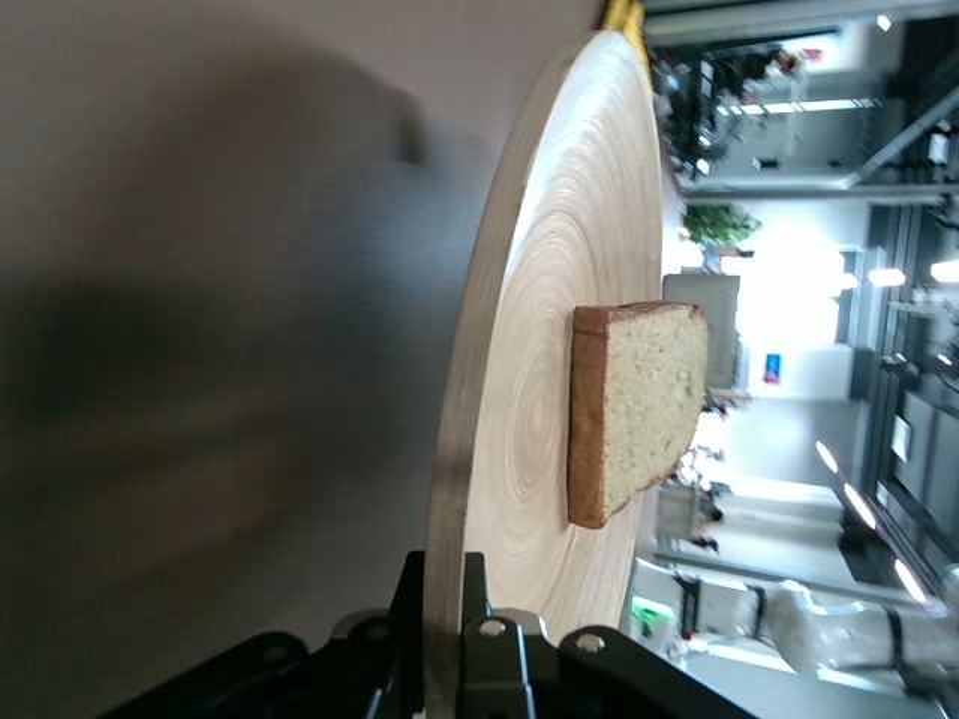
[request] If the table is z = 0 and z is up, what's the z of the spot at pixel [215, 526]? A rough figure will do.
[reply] approx. 0 centimetres
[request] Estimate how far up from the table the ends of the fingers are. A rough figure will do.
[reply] approx. 6 centimetres
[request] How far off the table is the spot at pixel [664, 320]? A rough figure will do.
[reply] approx. 10 centimetres
